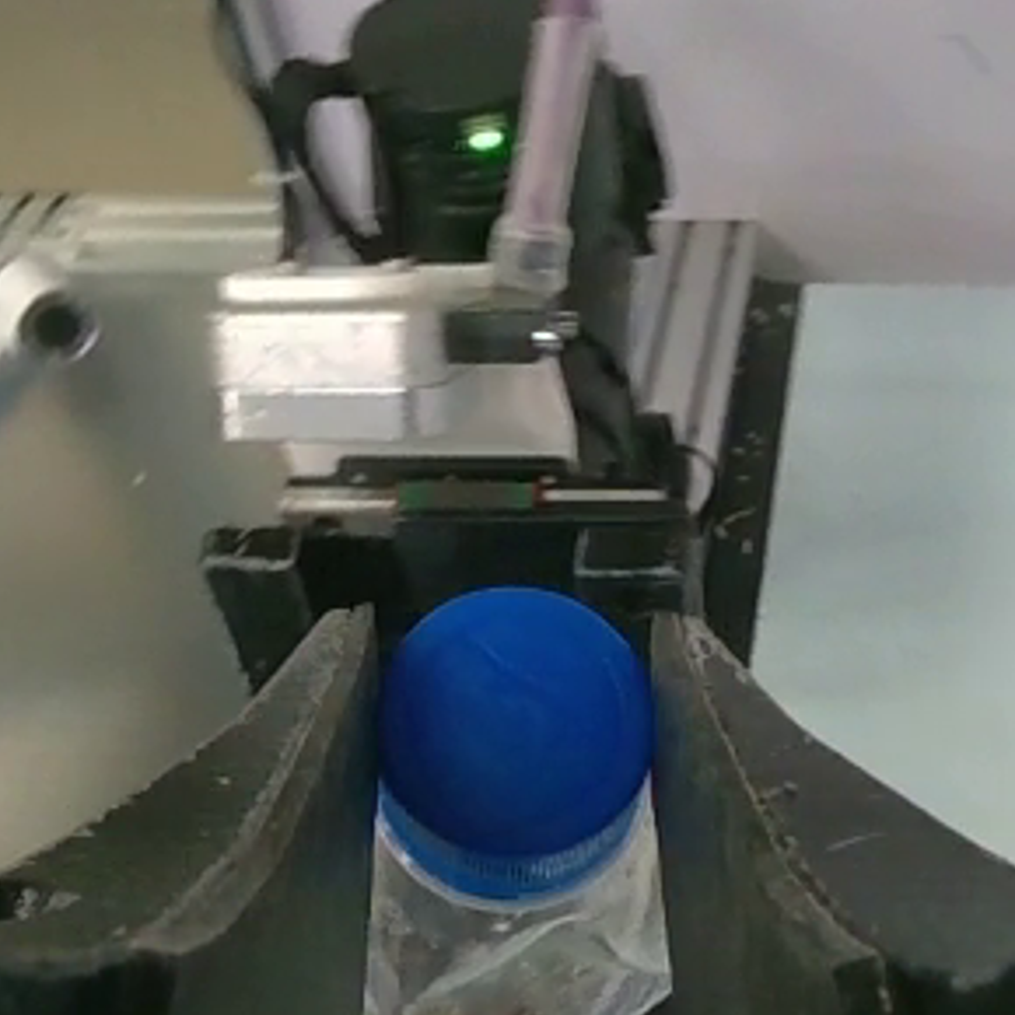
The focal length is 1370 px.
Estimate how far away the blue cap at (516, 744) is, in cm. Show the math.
Physical size ≈ 3.1 cm
Endpoints: (516, 589), (516, 897)
Size in the image = 897 - 589 = 308 px
Distance = focal length · physical size / size in the image = 1370 · 3.1 / 308 = 13.8 cm
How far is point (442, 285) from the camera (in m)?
0.24
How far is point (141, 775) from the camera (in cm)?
64.1
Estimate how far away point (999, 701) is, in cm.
59.8
